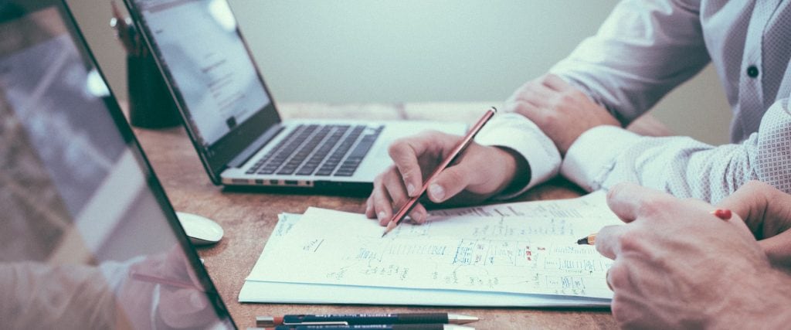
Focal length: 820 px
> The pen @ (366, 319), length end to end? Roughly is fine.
15 cm.
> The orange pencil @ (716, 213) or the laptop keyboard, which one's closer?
The orange pencil.
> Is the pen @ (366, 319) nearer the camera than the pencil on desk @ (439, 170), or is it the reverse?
The pen.
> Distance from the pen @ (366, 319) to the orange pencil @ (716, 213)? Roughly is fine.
24 cm.
